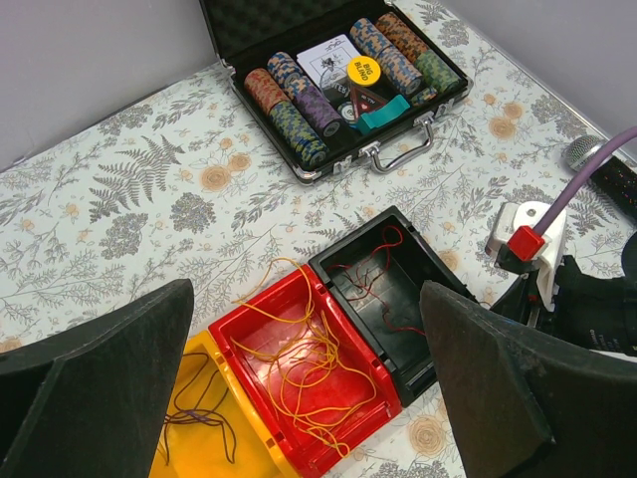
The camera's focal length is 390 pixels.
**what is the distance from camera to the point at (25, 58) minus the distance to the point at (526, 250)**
Approximately 18.2 centimeters.

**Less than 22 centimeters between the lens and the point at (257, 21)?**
no

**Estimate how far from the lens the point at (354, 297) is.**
Around 47.8 centimeters.

